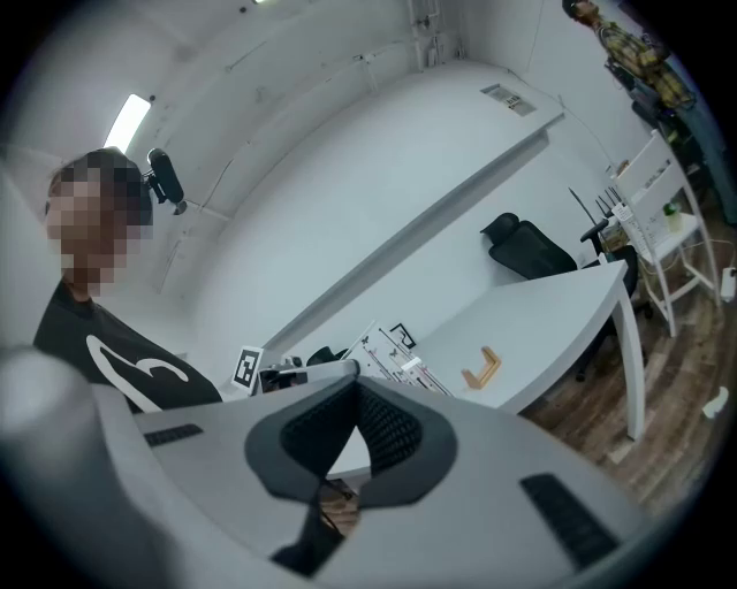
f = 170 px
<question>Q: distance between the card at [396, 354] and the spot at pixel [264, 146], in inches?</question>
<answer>~81.3 in</answer>
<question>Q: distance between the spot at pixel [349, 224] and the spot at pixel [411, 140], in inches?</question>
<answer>~34.6 in</answer>
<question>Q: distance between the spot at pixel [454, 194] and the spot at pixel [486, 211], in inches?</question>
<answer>~10.7 in</answer>
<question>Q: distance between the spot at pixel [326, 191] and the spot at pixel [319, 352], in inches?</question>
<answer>~50.9 in</answer>
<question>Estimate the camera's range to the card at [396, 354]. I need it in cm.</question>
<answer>~18.8 cm</answer>
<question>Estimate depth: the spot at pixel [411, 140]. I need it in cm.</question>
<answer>~111.1 cm</answer>
